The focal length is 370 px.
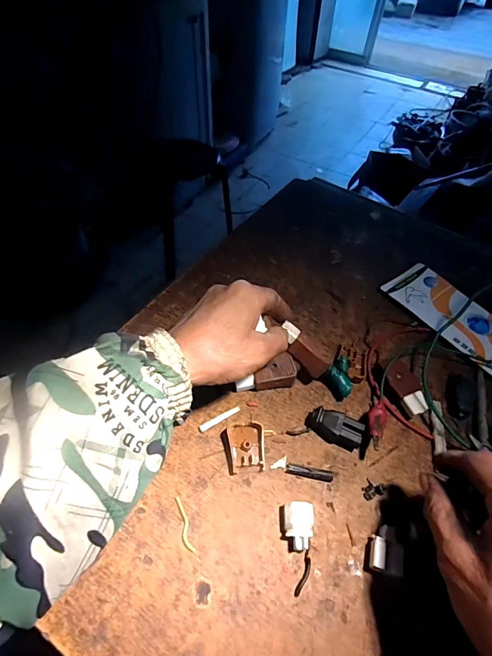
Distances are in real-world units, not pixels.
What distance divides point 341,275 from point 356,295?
34mm

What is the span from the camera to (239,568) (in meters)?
0.270

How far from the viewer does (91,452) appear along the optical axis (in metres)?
0.232

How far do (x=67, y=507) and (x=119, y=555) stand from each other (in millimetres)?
68

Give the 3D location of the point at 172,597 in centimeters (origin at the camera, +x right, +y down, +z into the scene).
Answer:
(-5.1, 18.6, 25.6)

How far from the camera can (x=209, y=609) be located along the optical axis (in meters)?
0.254

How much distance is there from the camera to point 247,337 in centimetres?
29.3

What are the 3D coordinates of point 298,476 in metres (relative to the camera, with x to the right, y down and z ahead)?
(0.044, 0.125, 0.313)

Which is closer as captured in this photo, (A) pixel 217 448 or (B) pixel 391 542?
(B) pixel 391 542

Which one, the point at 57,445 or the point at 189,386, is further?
the point at 189,386

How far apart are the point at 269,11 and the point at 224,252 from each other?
2.246 metres

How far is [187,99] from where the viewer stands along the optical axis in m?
1.575

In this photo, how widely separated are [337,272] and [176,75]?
56.33 inches

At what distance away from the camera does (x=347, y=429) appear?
0.328 metres

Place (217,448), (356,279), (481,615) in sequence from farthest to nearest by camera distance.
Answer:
(356,279) > (217,448) > (481,615)

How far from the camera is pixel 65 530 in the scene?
0.232 meters

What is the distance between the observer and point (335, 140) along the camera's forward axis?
101.69 inches

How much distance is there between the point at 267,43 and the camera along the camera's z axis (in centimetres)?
210.9

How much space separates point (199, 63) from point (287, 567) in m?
1.875

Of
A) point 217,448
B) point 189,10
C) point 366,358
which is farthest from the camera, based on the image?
point 189,10

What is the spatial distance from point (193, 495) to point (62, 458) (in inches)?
4.42

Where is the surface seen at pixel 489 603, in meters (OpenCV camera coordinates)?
(0.122, 0.139, 0.187)

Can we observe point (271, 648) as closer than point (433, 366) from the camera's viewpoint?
Yes
